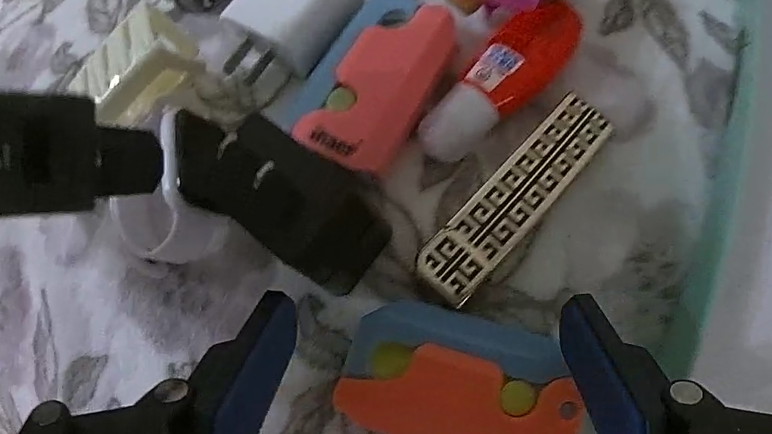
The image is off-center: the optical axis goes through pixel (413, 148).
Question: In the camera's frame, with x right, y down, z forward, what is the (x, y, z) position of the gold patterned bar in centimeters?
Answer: [2.9, 0.8, 14.1]

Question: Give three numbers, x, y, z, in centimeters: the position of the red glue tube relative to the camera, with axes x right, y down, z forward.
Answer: [2.9, -3.4, 15.2]

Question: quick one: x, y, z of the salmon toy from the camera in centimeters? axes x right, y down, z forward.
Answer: [-1.4, -2.8, 15.2]

